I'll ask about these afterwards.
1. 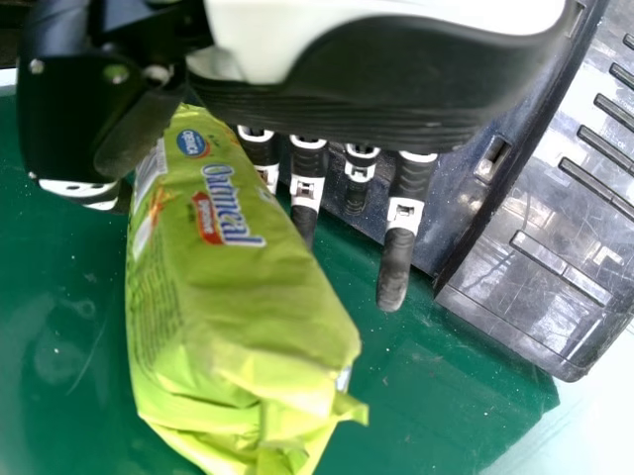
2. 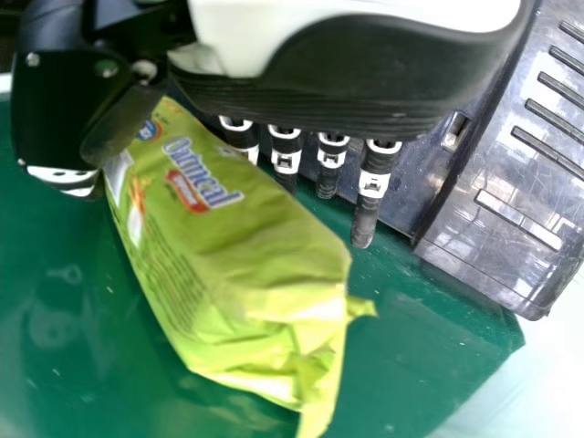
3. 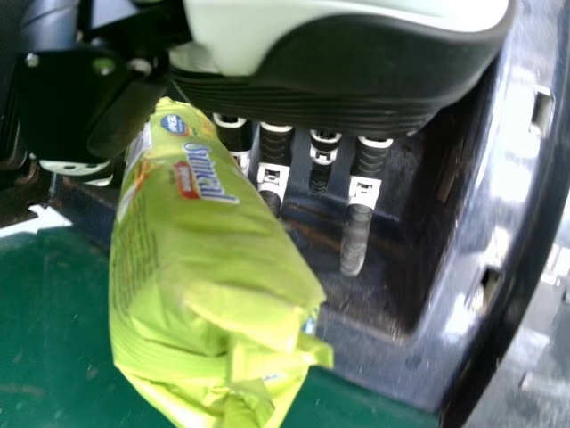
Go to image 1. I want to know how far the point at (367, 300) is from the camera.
around 0.182 m
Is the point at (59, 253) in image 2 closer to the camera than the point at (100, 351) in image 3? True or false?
true
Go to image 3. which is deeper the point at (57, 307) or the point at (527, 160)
the point at (57, 307)
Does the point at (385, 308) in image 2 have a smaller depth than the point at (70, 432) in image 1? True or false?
false
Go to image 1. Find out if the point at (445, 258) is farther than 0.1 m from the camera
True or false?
true
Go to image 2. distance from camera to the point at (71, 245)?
around 0.103 m
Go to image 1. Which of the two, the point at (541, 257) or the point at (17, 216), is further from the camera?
the point at (541, 257)
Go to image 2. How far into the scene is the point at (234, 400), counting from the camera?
around 0.079 m
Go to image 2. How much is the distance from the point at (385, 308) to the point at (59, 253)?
around 0.142 m
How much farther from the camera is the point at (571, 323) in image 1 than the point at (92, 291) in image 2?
0.064 m
